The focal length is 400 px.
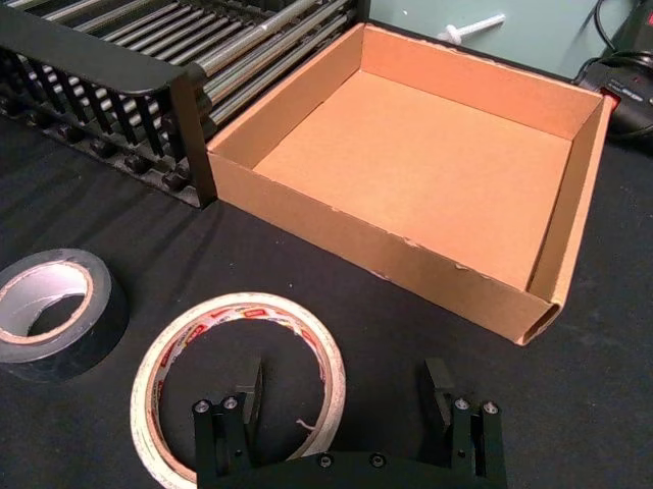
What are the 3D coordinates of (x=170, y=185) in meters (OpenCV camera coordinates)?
(-0.098, -0.040, 0.249)

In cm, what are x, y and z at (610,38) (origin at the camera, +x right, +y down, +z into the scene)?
(24.2, -18.3, 34.3)

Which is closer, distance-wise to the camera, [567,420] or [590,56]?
[567,420]

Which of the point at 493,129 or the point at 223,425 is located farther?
the point at 493,129

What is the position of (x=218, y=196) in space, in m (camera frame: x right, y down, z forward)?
(-0.070, -0.035, 0.256)

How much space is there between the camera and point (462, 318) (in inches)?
8.31

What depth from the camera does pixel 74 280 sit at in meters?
0.200

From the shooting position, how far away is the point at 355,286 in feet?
0.723

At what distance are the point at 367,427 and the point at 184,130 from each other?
16.9 centimetres

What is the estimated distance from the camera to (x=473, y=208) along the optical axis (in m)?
0.260

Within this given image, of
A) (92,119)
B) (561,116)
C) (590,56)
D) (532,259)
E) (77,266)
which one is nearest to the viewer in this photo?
(77,266)

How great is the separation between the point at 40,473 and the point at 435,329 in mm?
183

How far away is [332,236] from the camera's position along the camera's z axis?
0.222 metres

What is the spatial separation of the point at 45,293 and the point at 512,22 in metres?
0.431

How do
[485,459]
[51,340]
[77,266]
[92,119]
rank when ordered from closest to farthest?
[485,459]
[51,340]
[77,266]
[92,119]

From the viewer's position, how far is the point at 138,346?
19.5 centimetres

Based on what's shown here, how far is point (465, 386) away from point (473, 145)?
0.188m

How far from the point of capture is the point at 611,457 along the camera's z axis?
0.566ft

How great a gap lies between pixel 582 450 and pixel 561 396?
23 millimetres

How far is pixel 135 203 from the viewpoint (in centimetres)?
25.3

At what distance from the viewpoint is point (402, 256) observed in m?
0.202

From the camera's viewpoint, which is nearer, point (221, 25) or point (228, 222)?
point (228, 222)

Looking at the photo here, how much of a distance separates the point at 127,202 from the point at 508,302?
0.229 m
